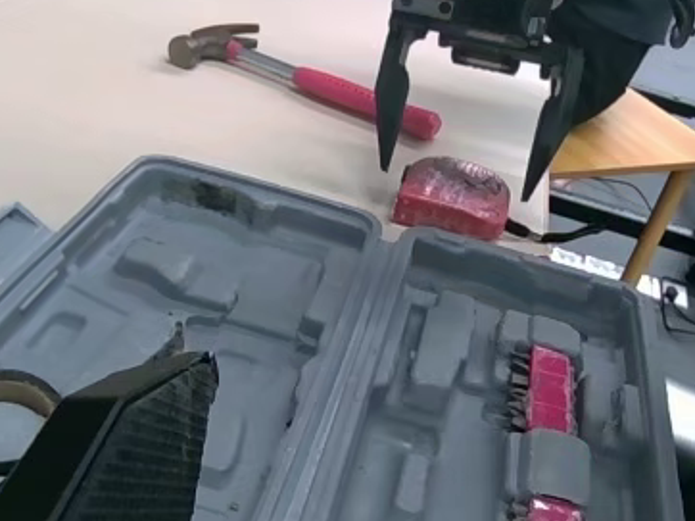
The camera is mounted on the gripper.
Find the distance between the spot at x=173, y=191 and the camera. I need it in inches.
I'd say 13.9 inches.
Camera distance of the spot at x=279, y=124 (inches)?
Looks like 17.9 inches.
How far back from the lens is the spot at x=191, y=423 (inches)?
It's about 3.6 inches away.
